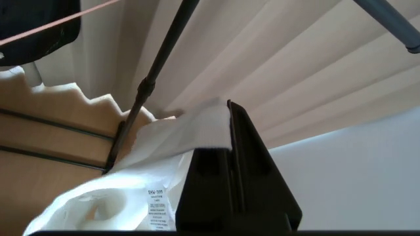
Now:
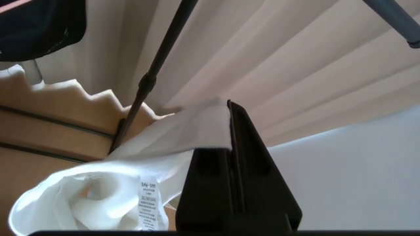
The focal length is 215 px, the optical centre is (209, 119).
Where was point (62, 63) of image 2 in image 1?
[61, 67]
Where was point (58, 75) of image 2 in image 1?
[58, 78]
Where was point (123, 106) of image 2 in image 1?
[122, 111]
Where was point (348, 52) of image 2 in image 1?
[346, 54]
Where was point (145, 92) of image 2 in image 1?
[144, 96]
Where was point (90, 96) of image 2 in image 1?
[89, 100]
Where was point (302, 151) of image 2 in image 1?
[302, 152]
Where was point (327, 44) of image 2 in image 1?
[326, 46]
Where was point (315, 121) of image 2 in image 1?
[314, 123]
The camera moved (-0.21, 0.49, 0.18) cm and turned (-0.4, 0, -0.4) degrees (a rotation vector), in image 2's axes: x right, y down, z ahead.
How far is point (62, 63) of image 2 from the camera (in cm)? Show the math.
Same point in image 1: (61, 67)
Lens distortion: small
Without the rotation = (61, 67) rotated by (0.4, 0, 0.4) degrees = (61, 64)
Shift in x = 61 - 62 = -1 px, too small to triangulate
Estimated depth ~ 99.4 cm
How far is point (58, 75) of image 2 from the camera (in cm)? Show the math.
Same point in image 1: (58, 78)
Lens distortion: small
Without the rotation = (58, 78) rotated by (0.4, 0, 0.4) degrees = (58, 75)
Shift in x = 58 - 58 = 0 px, too small to triangulate
Estimated depth ~ 108.5 cm
